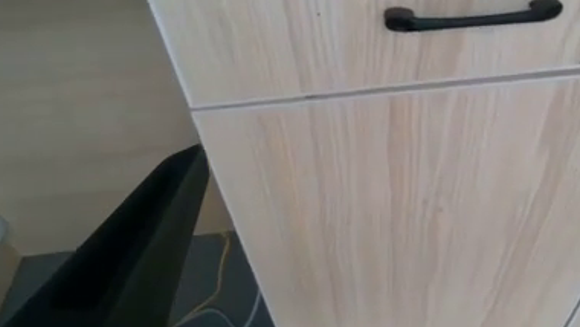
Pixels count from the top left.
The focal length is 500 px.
Operator: camera to the point at <466, 268> distance pls
Give it in centimetres. Round it.
Robot: 68 cm
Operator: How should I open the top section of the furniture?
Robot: Grip the handle and pull gently.
Operator: what depth is the point at <513, 197> at
Give it in centimetres. Round it.
Robot: 55 cm
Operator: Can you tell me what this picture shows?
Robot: It shows a tilted close-up of a light wood-grain cabinet with a black handle, next to a dark angular object and some cables on a grey floor.
Operator: Give me the depth of the drawer at <338, 29>. Give it in centimetres. Round it.
Robot: 38 cm
Operator: Please compute the straight-line distance between the point at <557, 304> and the drawer at <338, 29>. Give it in centimetres. Round it.
Robot: 69 cm
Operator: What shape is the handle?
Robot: It is a slim bar with thicker, rounded ends.
